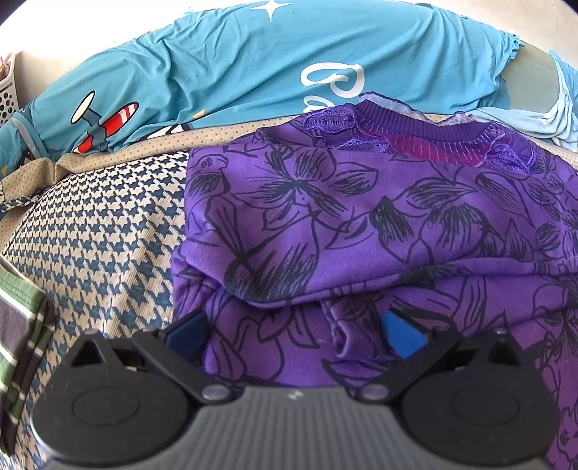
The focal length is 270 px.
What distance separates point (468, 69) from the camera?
232 mm

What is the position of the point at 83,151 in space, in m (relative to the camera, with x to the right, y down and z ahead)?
(-0.354, -0.162, 0.323)

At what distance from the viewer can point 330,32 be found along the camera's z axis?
23.9cm

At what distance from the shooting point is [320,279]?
0.503 feet

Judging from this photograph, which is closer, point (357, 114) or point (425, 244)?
point (425, 244)

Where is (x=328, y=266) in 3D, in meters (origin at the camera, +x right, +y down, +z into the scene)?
(0.020, 0.010, 0.157)

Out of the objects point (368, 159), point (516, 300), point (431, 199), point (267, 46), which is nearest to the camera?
point (516, 300)

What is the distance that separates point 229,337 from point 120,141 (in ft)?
1.178

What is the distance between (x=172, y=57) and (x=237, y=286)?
320 millimetres

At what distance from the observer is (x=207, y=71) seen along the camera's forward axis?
0.274 meters

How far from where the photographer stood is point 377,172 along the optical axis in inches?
7.86

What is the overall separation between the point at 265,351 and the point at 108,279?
15.8cm

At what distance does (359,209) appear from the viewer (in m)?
0.181

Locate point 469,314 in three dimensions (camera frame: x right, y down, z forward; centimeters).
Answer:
(10.8, 4.1, 13.9)

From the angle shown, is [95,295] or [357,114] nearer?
[95,295]

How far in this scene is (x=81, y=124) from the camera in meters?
0.307

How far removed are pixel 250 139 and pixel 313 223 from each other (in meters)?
0.134

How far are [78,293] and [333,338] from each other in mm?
225

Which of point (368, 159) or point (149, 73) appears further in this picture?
point (149, 73)

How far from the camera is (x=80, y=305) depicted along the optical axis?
178 millimetres

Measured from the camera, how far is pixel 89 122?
30.8 cm

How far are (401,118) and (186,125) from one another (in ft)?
0.841

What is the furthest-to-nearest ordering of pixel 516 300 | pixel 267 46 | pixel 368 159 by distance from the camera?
pixel 267 46, pixel 368 159, pixel 516 300
